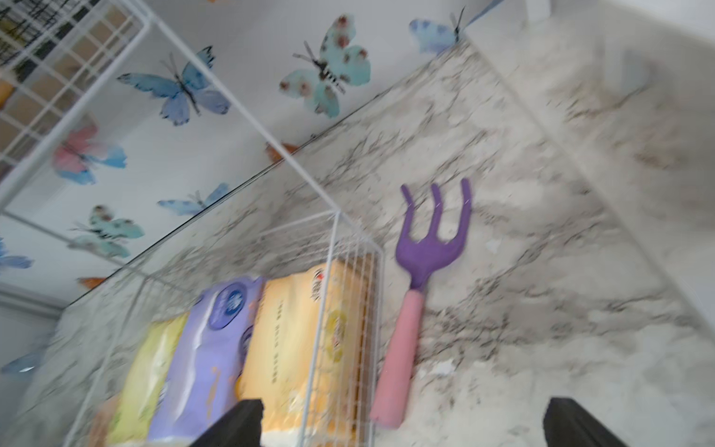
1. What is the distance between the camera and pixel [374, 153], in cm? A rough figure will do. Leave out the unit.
43
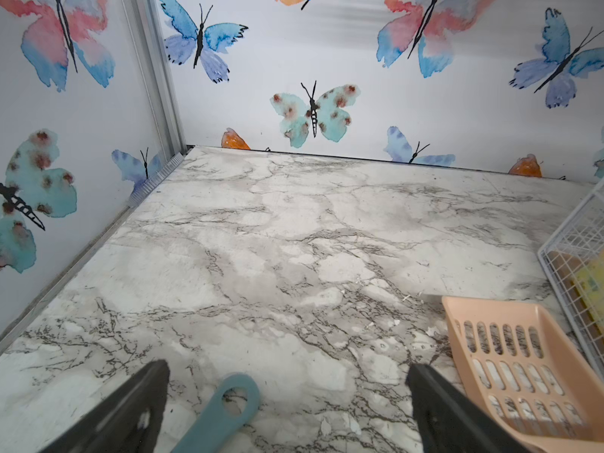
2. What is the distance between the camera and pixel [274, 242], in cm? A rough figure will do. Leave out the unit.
29
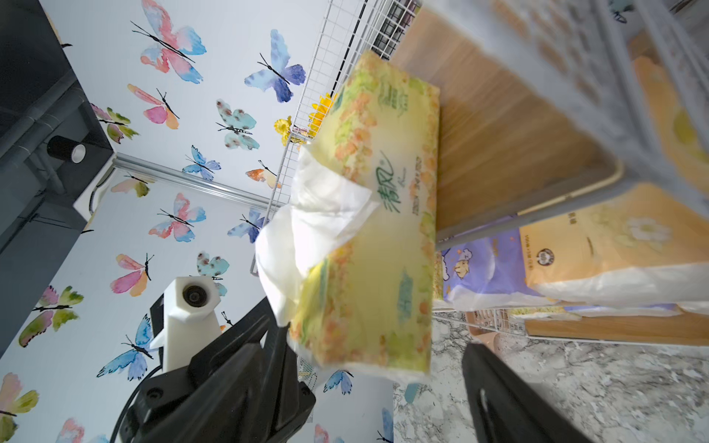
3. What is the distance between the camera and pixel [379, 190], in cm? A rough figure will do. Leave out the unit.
9
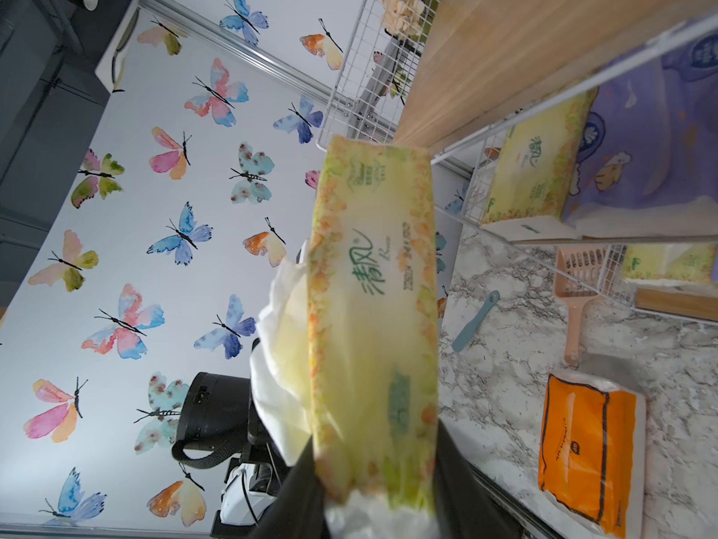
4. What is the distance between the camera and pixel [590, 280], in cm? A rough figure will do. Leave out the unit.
48
